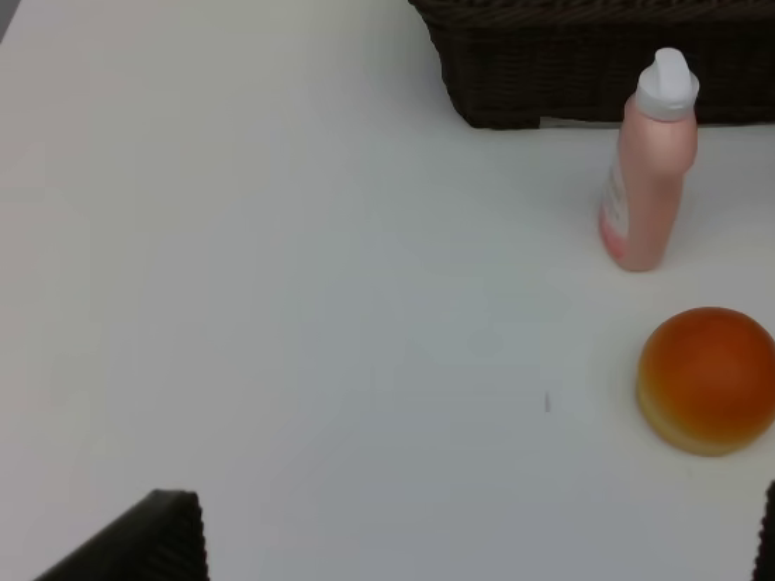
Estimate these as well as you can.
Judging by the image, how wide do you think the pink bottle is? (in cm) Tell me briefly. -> Looks like 3.6 centimeters.
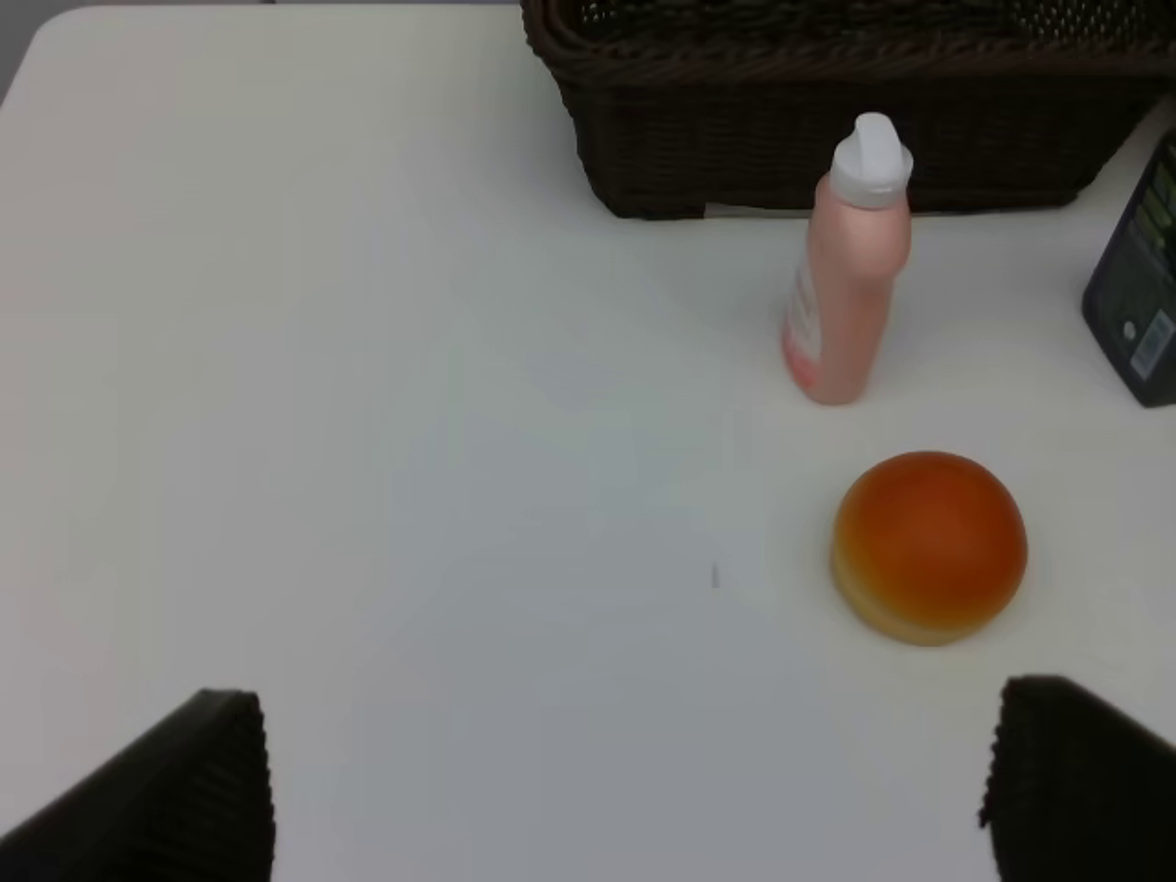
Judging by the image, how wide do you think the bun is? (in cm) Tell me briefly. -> Looks like 6.5 centimeters.
